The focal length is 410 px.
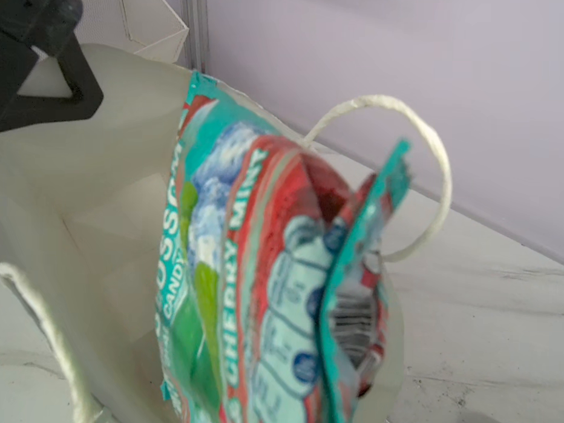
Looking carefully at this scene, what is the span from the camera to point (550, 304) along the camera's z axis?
527 millimetres

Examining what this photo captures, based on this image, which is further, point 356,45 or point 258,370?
point 356,45

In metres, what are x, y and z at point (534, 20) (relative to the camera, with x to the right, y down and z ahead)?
(0.284, -0.202, 0.471)

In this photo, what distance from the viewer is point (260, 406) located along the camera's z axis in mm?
66

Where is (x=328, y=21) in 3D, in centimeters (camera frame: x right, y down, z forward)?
(6.8, -26.9, 62.5)

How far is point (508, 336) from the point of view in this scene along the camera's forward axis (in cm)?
49.3

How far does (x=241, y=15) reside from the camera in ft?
2.364

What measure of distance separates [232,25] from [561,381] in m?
0.698

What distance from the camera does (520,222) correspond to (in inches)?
23.86

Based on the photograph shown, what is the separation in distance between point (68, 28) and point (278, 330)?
0.123 m

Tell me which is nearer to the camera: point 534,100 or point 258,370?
point 258,370

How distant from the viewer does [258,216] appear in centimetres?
7.8

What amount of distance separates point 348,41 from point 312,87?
10.5 centimetres

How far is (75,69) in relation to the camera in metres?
0.185

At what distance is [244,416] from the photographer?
0.226ft

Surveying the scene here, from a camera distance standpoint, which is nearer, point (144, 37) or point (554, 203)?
point (554, 203)

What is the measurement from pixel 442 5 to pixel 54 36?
1.689 feet

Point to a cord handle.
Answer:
[443,163]
